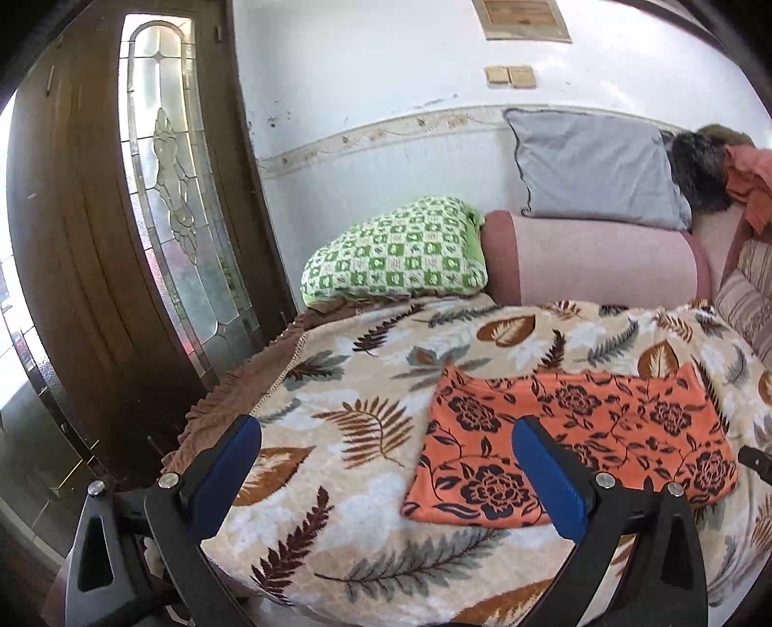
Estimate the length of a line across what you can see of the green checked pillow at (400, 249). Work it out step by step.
Actual size ≈ 50.3 cm
Opposite edges: (310, 257), (481, 243)
Apparent size = √((481 - 310)² + (257 - 243)²) = 172 px
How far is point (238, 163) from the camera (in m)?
0.937
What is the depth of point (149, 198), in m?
0.631
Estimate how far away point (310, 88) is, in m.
0.867
